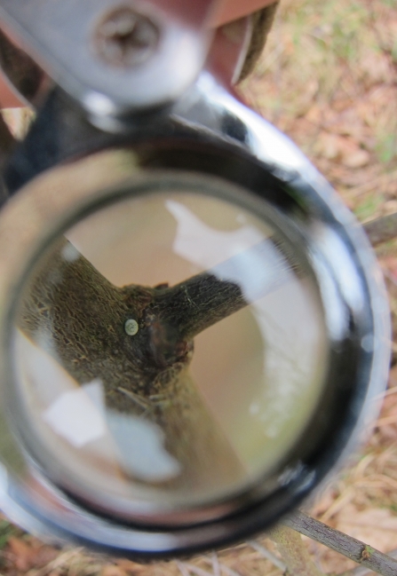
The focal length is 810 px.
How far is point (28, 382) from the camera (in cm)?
5.0
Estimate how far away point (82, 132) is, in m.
0.047
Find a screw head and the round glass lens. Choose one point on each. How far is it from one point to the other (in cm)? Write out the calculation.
Screw head: at (125, 38), depth ≈ 4.7 cm
Round glass lens: at (167, 351), depth ≈ 4.9 cm
Difference in the image plane ≈ 1.8 cm
Depth difference = 4.9 − 4.7 = 0.2 cm
Straight-line distance = √(difference in the image plane² + depth difference²) = √(1.8² + 0.2²) = 1.8 cm
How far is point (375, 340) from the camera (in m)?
0.045
